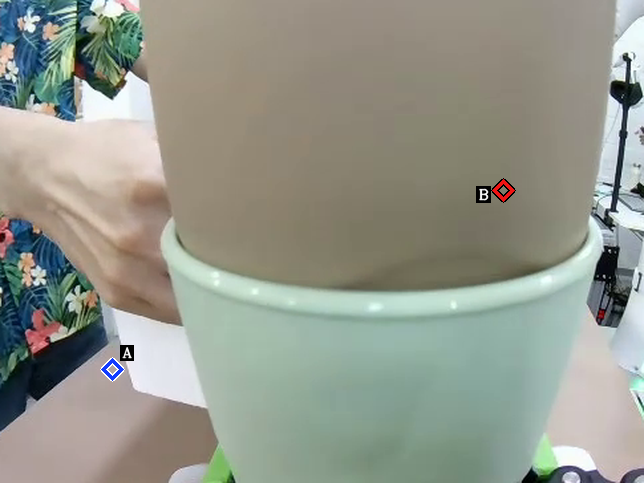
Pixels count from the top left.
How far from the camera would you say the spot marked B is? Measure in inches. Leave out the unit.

2.2

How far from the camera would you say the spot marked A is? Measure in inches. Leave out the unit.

18.4

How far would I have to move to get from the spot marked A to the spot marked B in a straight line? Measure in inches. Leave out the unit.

19.7

